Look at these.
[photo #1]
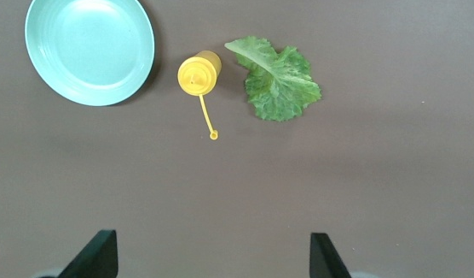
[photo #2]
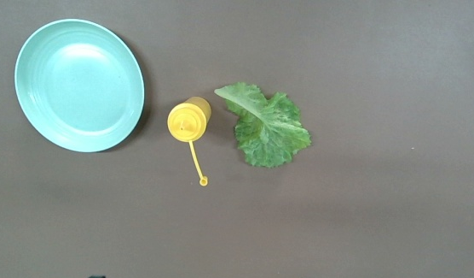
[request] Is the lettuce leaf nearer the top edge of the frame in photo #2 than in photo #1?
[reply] No
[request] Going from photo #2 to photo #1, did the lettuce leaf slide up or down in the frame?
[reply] Up
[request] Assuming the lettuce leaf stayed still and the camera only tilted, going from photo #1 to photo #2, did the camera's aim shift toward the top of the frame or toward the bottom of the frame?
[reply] Toward the top of the frame
